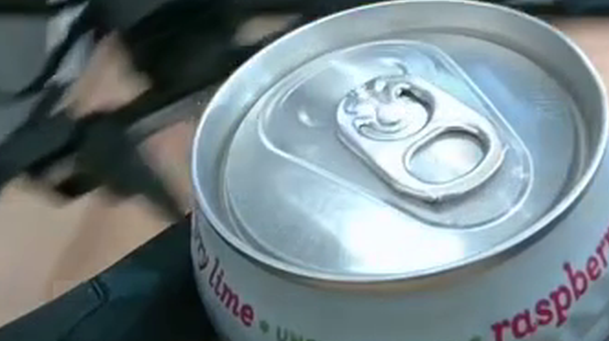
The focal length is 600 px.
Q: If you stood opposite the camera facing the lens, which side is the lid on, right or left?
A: Left
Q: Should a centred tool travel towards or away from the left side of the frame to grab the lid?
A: Away from
